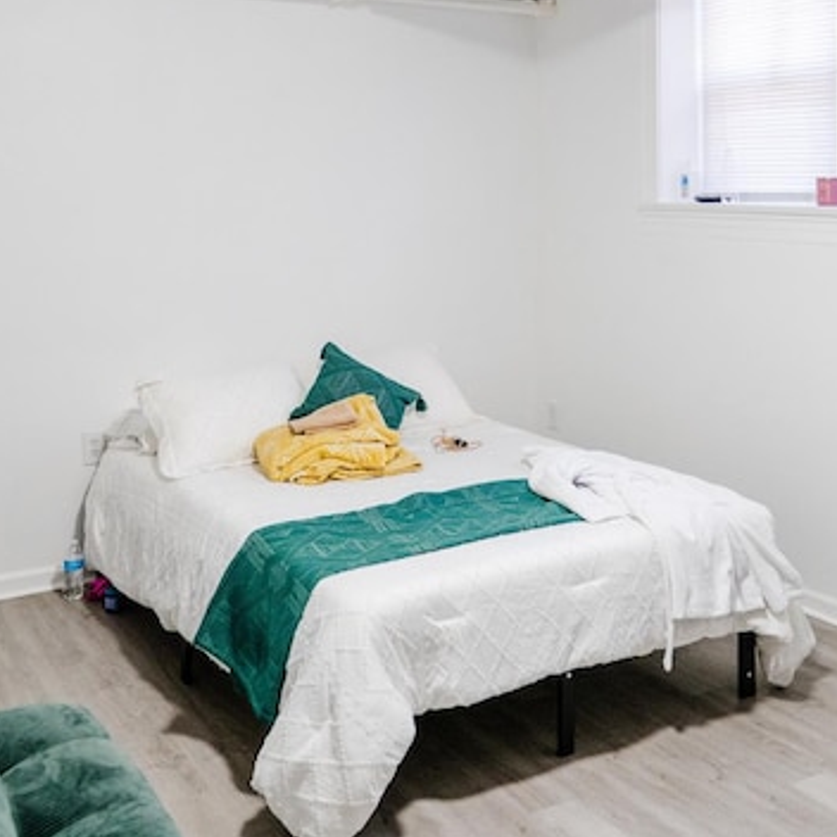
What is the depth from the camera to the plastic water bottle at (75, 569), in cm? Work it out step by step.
Edge pixels: (73, 540), (73, 599)
Real size across the view ≈ 21.6 cm
Size in pixels = 599 - 540 = 59 px
Focal length ≈ 1260 px
Distance from the camera = focal length × real size / size in pixels = 1260 × 21.6 / 59 = 461.3 cm
